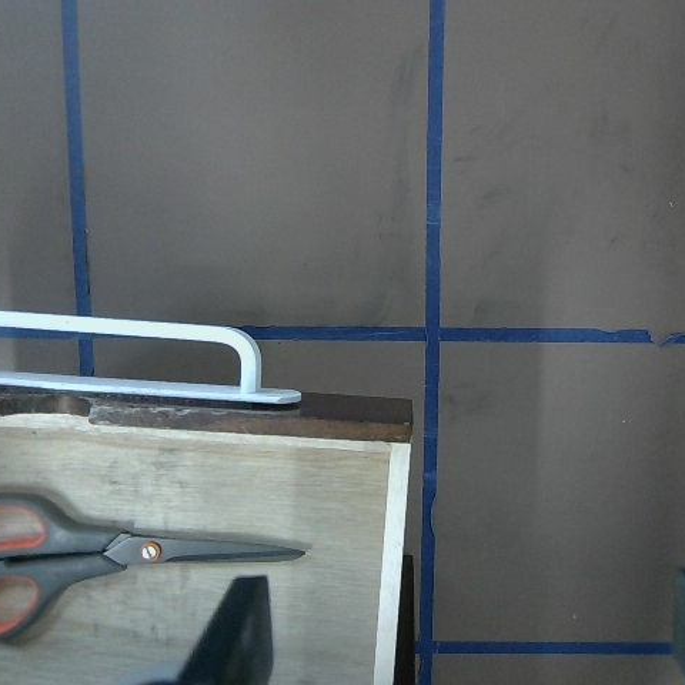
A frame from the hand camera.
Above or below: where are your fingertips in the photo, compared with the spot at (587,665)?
above
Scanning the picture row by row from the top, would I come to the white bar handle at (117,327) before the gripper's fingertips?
yes
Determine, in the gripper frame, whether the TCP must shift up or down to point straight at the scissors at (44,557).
down
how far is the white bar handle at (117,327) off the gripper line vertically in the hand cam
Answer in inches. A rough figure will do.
up 2
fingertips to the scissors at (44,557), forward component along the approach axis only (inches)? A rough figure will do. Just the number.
7
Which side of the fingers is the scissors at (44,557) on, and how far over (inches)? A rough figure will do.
left 8
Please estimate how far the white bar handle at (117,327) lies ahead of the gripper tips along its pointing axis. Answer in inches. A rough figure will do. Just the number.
6
